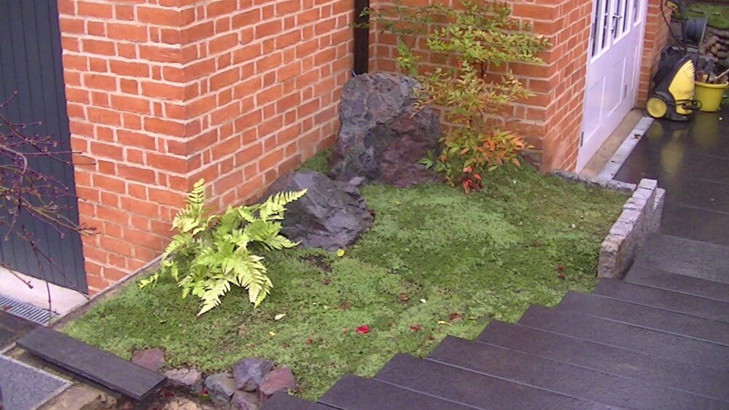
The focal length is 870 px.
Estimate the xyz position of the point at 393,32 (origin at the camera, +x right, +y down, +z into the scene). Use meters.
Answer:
(0.21, -1.29, 6.50)

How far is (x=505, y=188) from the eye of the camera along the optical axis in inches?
243

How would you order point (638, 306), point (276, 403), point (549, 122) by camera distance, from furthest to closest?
point (549, 122) → point (638, 306) → point (276, 403)

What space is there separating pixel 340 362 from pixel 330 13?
9.49 ft

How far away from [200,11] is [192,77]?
0.37m

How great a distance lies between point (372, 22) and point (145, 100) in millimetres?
2284

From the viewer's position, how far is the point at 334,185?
219 inches

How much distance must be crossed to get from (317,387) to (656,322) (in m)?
1.67

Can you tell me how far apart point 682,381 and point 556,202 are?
2577 millimetres

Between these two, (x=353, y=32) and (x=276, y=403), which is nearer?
(x=276, y=403)

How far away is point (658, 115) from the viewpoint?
1009 cm

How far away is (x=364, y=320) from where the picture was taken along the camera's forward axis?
4.58 m

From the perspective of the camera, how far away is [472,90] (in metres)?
5.86

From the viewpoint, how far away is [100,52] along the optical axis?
4.96 meters

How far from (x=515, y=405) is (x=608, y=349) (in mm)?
786

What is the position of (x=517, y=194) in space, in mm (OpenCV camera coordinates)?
(1077, -72, 6113)

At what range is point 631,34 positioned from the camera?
965 cm

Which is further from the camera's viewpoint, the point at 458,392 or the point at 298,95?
the point at 298,95

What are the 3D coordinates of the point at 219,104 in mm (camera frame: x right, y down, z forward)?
(-855, -592, 5125)

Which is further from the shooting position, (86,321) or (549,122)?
(549,122)

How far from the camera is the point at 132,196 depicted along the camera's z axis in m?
5.21

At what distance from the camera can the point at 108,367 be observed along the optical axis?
412 cm

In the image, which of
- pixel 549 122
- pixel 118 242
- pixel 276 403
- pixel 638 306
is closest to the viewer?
pixel 276 403
